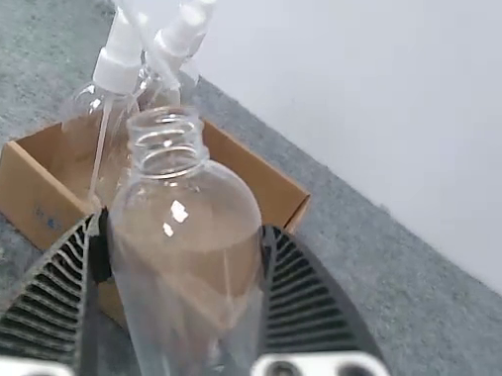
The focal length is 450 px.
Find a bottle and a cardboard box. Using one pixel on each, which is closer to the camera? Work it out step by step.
Bottle: pixel (184, 217), depth ~ 11.4 cm
Cardboard box: pixel (35, 202), depth ~ 25.3 cm
Depths: 11.4 < 25.3
Closer to the camera: bottle
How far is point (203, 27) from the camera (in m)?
0.263
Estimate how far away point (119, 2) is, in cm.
57.3
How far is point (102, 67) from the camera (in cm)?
23.0
